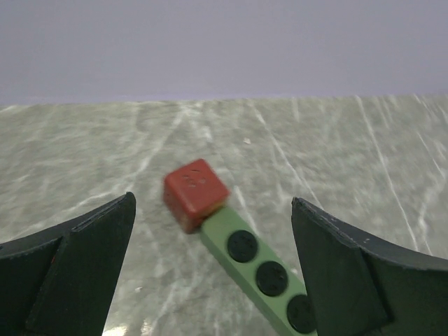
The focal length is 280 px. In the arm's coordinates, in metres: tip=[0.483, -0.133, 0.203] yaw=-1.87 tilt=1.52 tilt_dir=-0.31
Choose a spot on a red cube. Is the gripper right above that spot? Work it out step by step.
Red cube: pixel (194, 192)
Spot straight below the gripper: (182, 284)
Gap right in the picture ≈ 0.000 m
Gap up in the picture ≈ 0.079 m
Picture right, in the arm's axes = (cos(yaw), sin(yaw)) = (cos(-1.87), sin(-1.87)) = (-0.295, -0.956)
Picture up, in the arm's axes = (-sin(yaw), cos(yaw)) = (0.956, -0.295)
Move = gap right · picture right + gap up · picture up = 0.000 · (-0.295, -0.956) + 0.079 · (0.956, -0.295) = (0.076, -0.023) m
Target = tip + move = (0.483, -0.133) + (0.076, -0.023) = (0.559, -0.156) m
Distance to move = √(0.076² + (-0.023)²) = 0.079 m
Lined up (within 0.02 m)? 0.079 ≥ 0.02, so no
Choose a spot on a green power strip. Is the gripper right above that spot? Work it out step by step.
Green power strip: pixel (273, 287)
Spot straight below the gripper: (182, 284)
Gap right in the picture ≈ 0.091 m
Gap up in the picture ≈ -0.004 m
Picture right, in the arm's axes = (cos(yaw), sin(yaw)) = (cos(-1.87), sin(-1.87)) = (-0.295, -0.956)
Picture up, in the arm's axes = (-sin(yaw), cos(yaw)) = (0.956, -0.295)
Move = gap right · picture right + gap up · picture up = 0.091 · (-0.295, -0.956) + (-0.004) · (0.956, -0.295) = (-0.031, -0.086) m
Target = tip + move = (0.483, -0.133) + (-0.031, -0.086) = (0.452, -0.219) m
Distance to move = √((-0.031)² + (-0.086)²) = 0.091 m
Lined up (within 0.02 m)? 0.091 ≥ 0.02, so no
